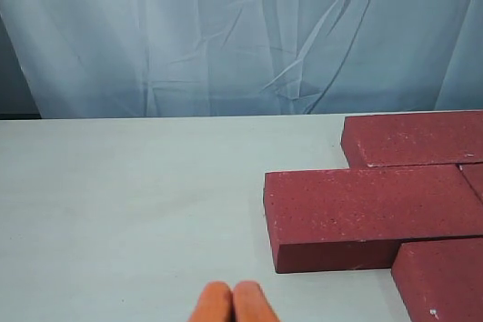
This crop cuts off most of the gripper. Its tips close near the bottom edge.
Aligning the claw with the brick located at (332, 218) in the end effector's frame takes 4.5 inches right and 4.8 inches down.
